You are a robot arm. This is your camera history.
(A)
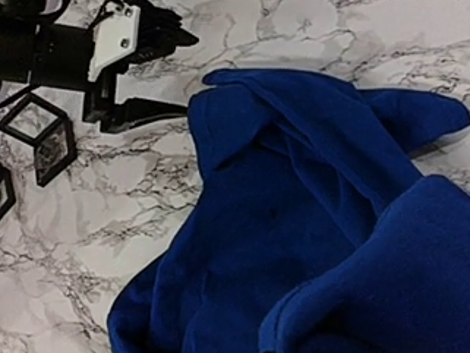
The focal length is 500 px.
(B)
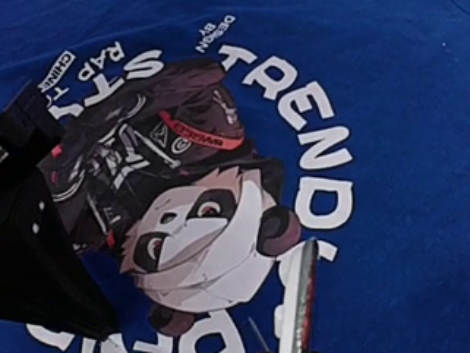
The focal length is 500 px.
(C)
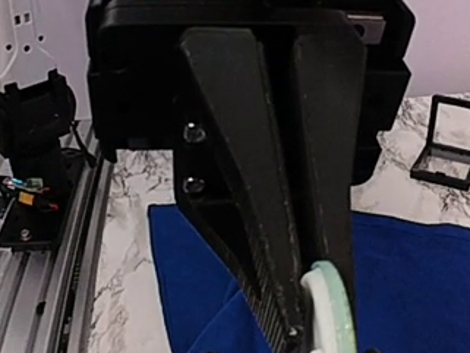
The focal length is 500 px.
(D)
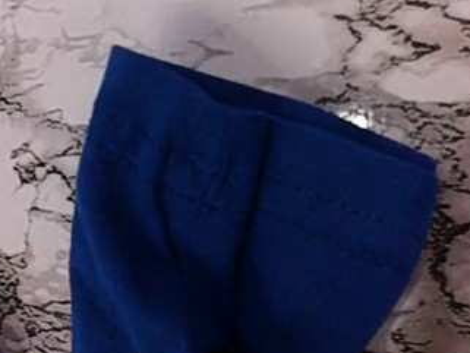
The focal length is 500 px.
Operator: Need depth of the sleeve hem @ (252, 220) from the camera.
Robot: About 9.8cm from the camera.
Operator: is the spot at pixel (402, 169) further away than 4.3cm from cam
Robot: yes
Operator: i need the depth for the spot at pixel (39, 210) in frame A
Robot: Approximately 59.5cm.
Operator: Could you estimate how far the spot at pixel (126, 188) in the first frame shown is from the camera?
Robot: 52.4cm or so.
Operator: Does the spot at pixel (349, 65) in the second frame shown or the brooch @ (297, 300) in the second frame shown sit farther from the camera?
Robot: It would be the spot at pixel (349, 65) in the second frame shown.
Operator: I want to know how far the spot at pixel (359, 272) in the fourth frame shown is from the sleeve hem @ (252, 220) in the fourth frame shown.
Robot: I get 2.3cm.
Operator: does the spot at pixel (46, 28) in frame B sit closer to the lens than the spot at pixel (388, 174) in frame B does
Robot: no
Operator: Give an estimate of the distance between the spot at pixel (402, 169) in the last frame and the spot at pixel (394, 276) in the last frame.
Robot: I get 2.1cm.
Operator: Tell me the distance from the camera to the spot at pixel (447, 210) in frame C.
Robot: Roughly 47.5cm.
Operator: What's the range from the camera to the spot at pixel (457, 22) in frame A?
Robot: Close to 38.7cm.
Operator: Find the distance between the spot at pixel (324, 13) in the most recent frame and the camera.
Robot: I'd estimate 10.3cm.
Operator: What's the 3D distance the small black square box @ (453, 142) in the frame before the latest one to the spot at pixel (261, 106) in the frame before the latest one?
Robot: They're about 55.7cm apart.
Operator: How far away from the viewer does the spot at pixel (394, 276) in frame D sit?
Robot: That's 9.1cm.
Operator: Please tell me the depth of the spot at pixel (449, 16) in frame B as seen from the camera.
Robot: The camera is 28.4cm from the spot at pixel (449, 16) in frame B.
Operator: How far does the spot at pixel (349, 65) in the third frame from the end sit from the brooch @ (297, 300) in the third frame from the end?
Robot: About 21.7cm.
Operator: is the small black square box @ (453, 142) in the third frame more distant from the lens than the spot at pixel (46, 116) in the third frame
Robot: yes
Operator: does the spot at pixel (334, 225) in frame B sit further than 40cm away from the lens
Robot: no
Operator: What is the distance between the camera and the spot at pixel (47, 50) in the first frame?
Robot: Somewhere near 38.3cm.
